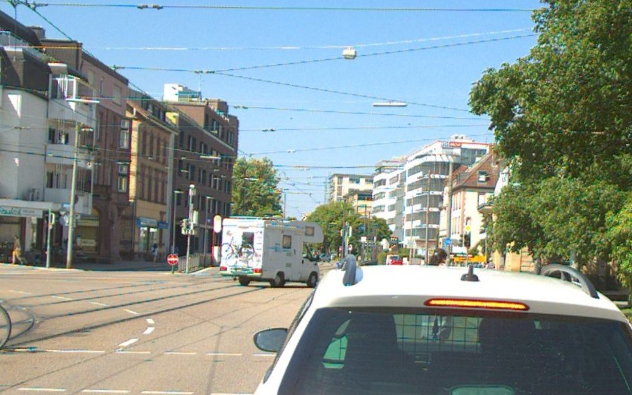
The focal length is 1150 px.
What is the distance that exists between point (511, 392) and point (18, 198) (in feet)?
233

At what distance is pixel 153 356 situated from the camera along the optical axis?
16330 mm

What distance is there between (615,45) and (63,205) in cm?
5765

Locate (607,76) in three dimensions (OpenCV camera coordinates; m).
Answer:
(5.91, -2.36, 23.11)

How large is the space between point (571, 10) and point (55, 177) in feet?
187

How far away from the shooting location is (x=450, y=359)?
3.62 m

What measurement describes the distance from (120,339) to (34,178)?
57813 millimetres

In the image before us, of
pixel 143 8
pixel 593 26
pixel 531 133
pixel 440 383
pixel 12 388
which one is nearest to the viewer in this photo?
pixel 440 383

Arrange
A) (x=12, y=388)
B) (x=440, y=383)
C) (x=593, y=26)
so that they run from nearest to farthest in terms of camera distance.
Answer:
(x=440, y=383) → (x=12, y=388) → (x=593, y=26)

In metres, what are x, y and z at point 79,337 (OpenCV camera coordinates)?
(-3.94, 2.24, 19.73)

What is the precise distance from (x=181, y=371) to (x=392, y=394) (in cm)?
1105

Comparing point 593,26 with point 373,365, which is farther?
point 593,26

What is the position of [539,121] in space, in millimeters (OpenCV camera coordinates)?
(5413, -1770, 27685)

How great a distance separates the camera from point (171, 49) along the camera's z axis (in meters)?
43.1

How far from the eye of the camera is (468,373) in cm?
386

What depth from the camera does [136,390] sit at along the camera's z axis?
12281mm

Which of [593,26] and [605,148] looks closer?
[593,26]

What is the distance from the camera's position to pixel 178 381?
1325cm

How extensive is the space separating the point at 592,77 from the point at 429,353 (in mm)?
22610

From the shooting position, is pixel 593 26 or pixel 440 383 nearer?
pixel 440 383

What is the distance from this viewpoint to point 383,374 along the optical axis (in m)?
3.55

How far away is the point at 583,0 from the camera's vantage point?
2395cm

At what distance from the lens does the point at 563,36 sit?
25.3m
